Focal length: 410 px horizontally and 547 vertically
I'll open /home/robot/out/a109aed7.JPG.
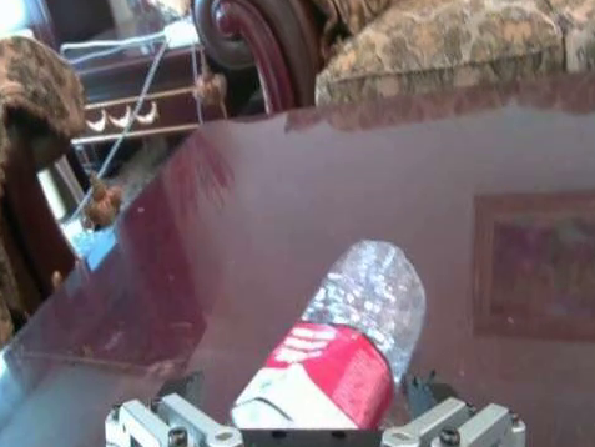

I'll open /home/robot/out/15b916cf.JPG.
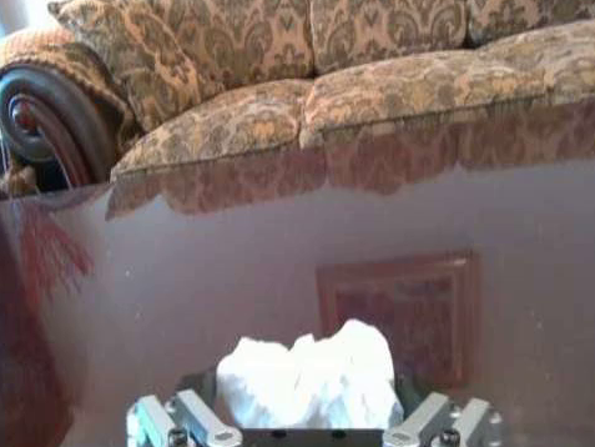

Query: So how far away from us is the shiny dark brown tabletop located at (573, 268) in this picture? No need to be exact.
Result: 317 millimeters
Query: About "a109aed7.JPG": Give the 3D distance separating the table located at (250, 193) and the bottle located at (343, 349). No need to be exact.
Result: 306 millimeters
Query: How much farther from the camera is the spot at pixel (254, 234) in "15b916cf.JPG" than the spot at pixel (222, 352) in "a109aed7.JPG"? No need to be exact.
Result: 134 millimeters
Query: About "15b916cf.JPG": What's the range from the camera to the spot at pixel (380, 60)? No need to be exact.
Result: 1540 millimeters
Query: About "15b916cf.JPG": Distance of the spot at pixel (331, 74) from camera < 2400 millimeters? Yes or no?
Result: Yes
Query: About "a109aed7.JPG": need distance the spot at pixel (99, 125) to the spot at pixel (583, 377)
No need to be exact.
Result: 1555 millimeters
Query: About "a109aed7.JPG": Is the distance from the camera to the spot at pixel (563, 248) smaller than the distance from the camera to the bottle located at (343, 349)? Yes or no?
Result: No
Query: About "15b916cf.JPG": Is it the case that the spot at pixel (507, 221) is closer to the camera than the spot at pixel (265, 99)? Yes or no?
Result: Yes
